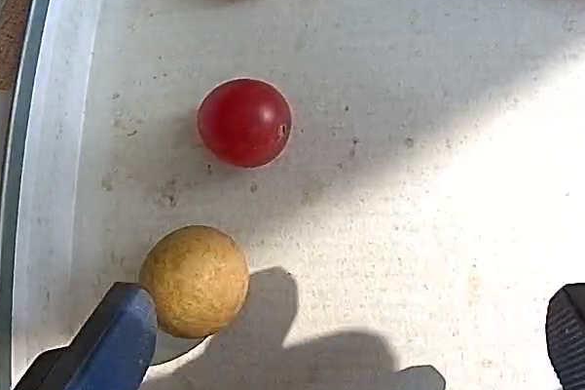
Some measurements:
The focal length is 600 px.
For grasp planning: is the width of the red tomato at column 243, row 120 more than 0.5 inches? Answer yes or no.
yes
Measured against the brown round fruit at column 195, row 270, does the white tray at column 497, row 137 sit left or right in the frame?
right
If the robot picked up the red tomato at column 243, row 120, which horizontal direction would it need to carry it to reach the white tray at column 497, row 137?
right
